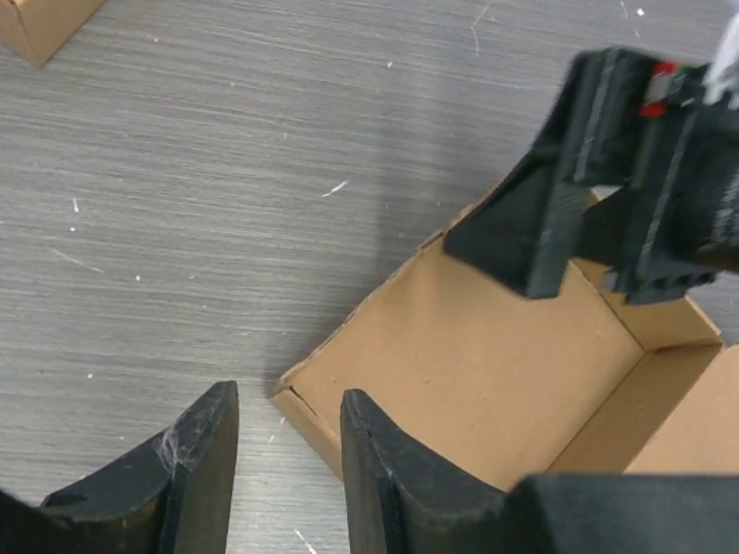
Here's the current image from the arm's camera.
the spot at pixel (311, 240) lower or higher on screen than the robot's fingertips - higher
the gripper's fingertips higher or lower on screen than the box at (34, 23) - lower
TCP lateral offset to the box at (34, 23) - 6.6 in left
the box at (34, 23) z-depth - 13.9 in
